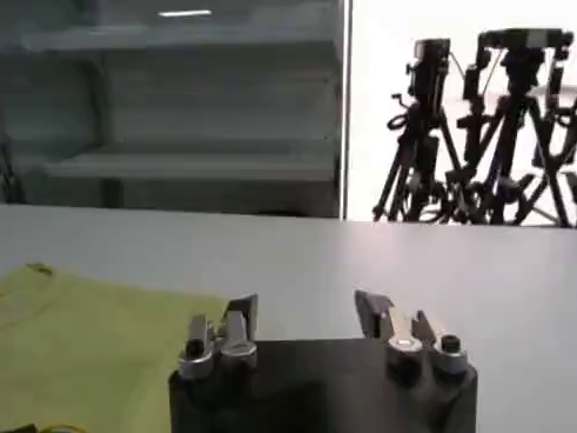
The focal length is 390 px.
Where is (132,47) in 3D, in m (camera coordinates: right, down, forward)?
(-0.420, -0.452, 1.063)

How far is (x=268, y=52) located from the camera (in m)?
1.33

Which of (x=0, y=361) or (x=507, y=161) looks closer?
(x=0, y=361)

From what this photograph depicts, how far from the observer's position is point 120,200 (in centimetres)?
158.3

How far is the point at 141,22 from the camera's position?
55.50 inches

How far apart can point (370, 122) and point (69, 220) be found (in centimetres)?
107.6

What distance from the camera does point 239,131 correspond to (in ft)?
4.74

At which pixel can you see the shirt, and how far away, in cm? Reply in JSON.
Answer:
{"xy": [49, 340], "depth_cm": 32.8}

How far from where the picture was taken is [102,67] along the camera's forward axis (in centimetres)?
145.0

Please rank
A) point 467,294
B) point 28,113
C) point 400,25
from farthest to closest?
point 400,25, point 28,113, point 467,294

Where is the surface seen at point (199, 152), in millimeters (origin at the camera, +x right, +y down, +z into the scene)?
(-294, -210, 1299)

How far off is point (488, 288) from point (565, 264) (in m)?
0.12

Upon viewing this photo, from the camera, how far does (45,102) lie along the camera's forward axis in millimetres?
1241

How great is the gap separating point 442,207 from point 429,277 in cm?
82.9

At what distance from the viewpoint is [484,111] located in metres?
1.07

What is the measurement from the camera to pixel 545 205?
4.209 feet

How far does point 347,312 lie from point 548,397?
161mm

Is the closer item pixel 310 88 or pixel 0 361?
pixel 0 361
